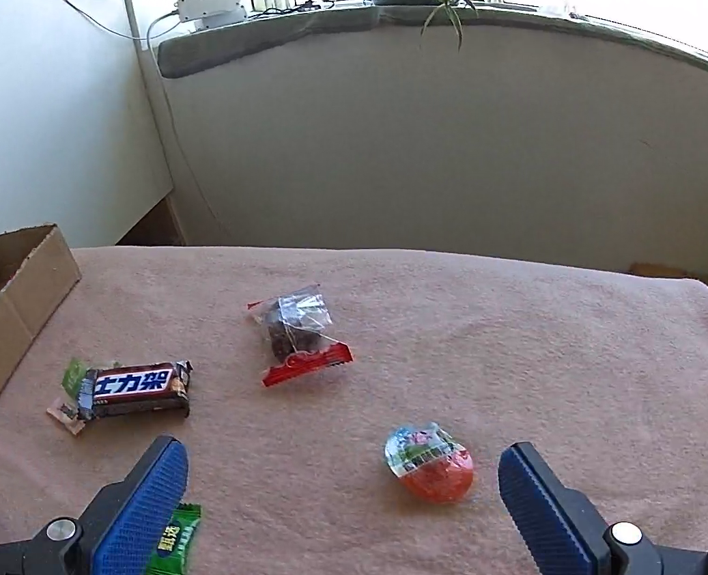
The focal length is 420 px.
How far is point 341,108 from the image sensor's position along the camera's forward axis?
0.67 metres

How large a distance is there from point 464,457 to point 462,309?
0.12 meters

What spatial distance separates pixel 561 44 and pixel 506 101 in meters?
0.14

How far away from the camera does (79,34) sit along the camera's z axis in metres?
0.51

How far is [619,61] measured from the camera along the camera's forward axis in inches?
19.76

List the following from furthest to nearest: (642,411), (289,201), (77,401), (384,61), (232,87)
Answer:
(289,201) → (232,87) → (384,61) → (77,401) → (642,411)

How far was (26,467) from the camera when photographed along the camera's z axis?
0.20 metres

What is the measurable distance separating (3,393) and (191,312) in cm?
18.7

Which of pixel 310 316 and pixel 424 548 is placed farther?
pixel 310 316

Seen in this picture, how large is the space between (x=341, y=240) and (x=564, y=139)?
1.506 feet

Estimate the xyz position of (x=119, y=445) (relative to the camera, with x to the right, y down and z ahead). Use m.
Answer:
(-0.146, 0.095, 0.218)

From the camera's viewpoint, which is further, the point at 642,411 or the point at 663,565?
the point at 642,411

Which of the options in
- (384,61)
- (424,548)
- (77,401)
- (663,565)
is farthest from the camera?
(384,61)

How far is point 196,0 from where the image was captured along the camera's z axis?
0.62 m

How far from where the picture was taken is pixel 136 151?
721 mm

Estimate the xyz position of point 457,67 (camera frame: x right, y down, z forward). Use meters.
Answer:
(0.163, -0.349, 0.586)

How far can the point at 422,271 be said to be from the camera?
31.8 centimetres

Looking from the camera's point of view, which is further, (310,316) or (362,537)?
(310,316)

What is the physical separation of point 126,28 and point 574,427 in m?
0.90

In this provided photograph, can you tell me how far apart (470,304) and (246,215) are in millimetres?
640

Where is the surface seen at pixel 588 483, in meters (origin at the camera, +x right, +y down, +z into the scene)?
(0.121, 0.096, 0.173)

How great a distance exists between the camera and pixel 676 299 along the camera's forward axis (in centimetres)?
27.1

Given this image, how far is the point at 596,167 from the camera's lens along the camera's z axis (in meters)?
0.62
